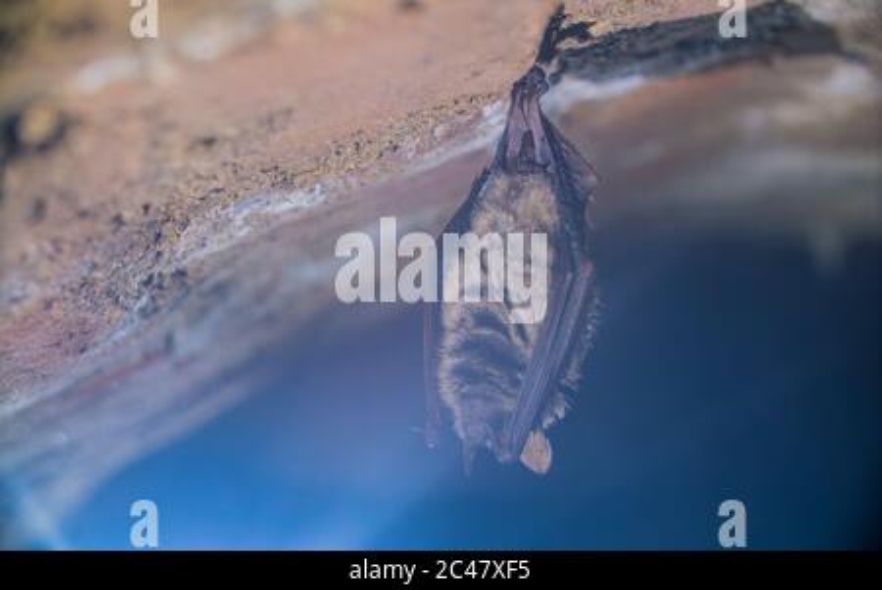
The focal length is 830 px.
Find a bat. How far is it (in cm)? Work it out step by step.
Position in the image: (483, 336)
Edges: (467, 469), (561, 18)
Size in the image = sqrt((561 - 467)^2 + (469 - 18)^2) = 461 px
Real size: about 8.3 cm
Distance from the camera = focal length * real size / size in the image = 830 * 8.3 / 461 = 14.9 cm
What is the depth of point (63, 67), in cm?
9.5
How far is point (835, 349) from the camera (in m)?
0.192
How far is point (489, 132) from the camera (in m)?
0.139
